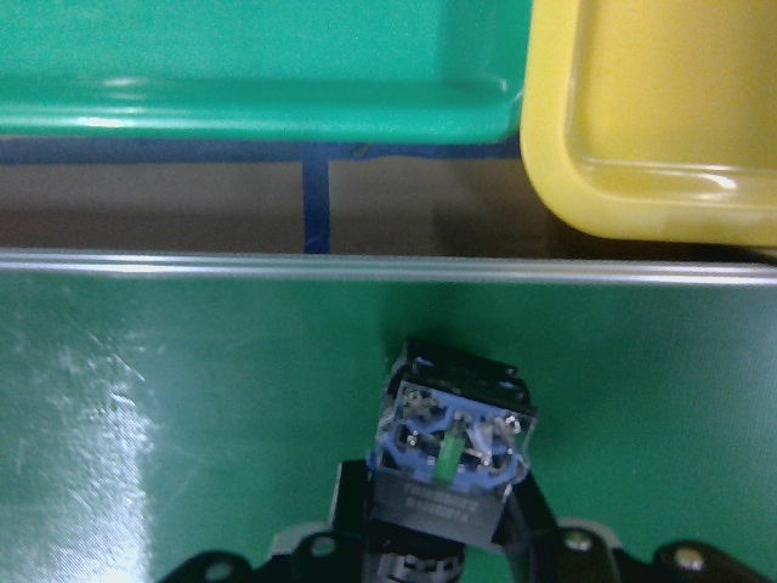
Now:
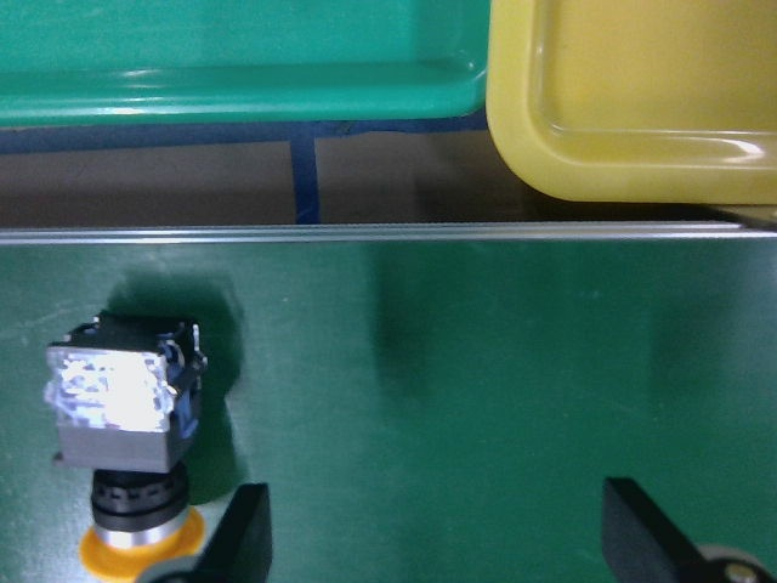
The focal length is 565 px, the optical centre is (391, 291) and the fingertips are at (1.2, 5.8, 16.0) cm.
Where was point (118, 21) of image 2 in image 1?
[120, 25]
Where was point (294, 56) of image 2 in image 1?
[311, 71]
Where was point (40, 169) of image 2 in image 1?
[25, 183]
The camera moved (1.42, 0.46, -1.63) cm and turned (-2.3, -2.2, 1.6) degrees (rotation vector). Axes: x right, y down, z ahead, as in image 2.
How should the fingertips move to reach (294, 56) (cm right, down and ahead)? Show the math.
In image 1: (311, 71)
Lens distortion: small
With the camera's turn undone = (311, 71) rotated by (2.3, 2.2, -1.6) degrees = (325, 48)
Shift in x = 325 - 294 = 31 px
Pixels from centre = 325 - 391 = -66 px
Depth = (focal length * move right - pixels from centre * move ahead) / shift = (565 * 1.42 - (-66) * (-1.63)) / 31 = (802.3 - 107.58) / 31 = 694.72 / 31 = 22.4 cm
Right of the camera = (x - centre x) * depth / focal length = (294 - 391) * 22.4 / 565 = -3.8 cm
Down from the camera = (y - centre y) * depth / focal length = (56 - 291) * 22.4 / 565 = -9.3 cm
From the fingertips = (right, down, depth) - fingertips = (-3.8, -9.3, 22.4) - (1.2, 5.8, 16.0) = (-5.0, -15.1, 6.4) cm
If I closed now, would that point be between the fingertips? no
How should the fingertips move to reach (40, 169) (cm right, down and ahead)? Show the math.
In image 1: (25, 183)
Lens distortion: small
With the camera's turn undone = (25, 183) rotated by (2.3, 2.2, -1.6) degrees = (49, 172)
Shift in x = 49 - 40 = 9 px, too small to triangulate
Estimated depth ≈ 23.7 cm
Right of the camera = (x - centre x) * depth / focal length = (40 - 391) * 23.7 / 565 = -14.7 cm
Down from the camera = (y - centre y) * depth / focal length = (169 - 291) * 23.7 / 565 = -5.1 cm
From the fingertips = (right, down, depth) - fingertips = (-14.7, -5.1, 23.7) - (1.2, 5.8, 16.0) = (-15.9, -10.9, 7.7) cm
If I closed now, would that point be between the fingertips? no
